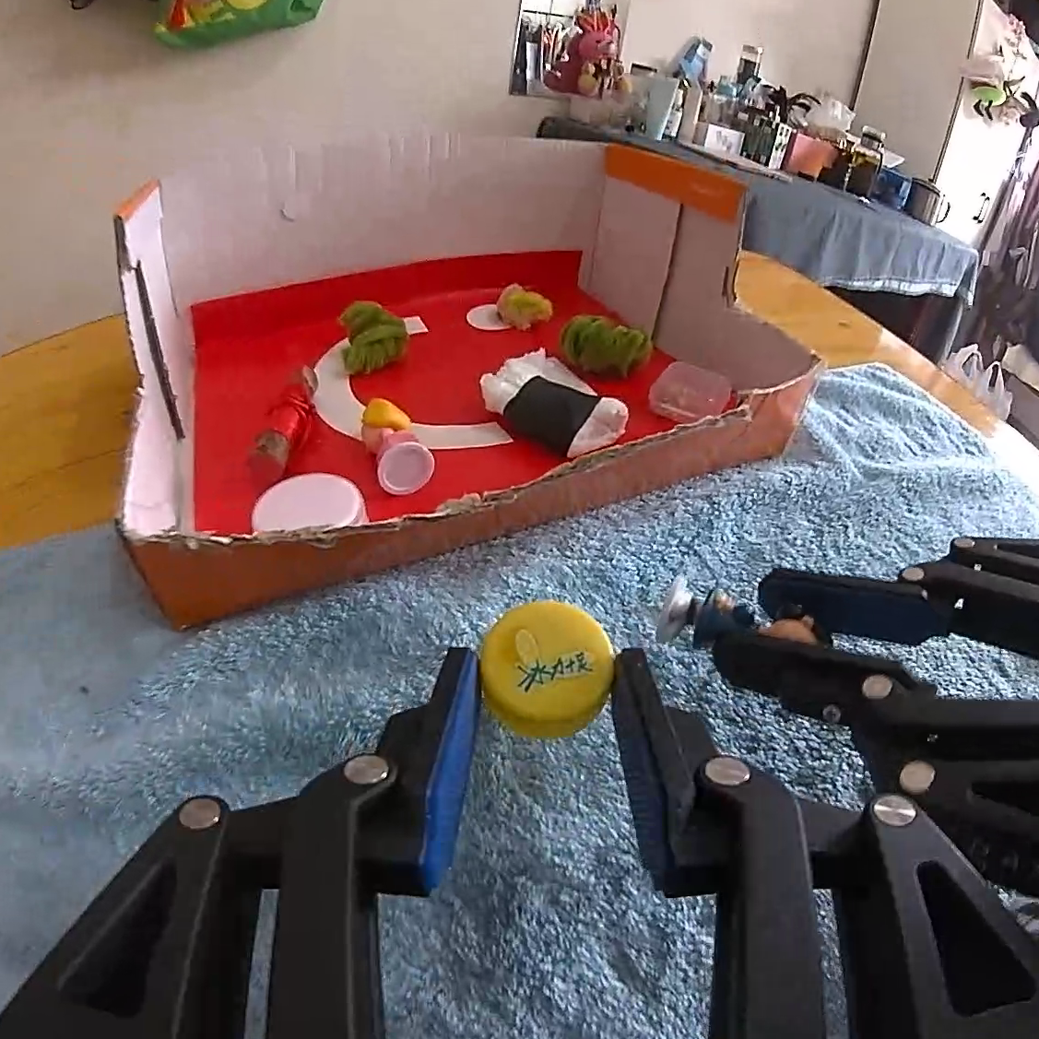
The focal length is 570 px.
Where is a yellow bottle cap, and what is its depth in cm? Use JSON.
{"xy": [546, 679], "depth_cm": 11.5}
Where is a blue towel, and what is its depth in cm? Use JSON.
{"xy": [174, 712], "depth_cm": 13.6}
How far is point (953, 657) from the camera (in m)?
0.18
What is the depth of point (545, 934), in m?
0.11
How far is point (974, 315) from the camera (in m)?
1.75
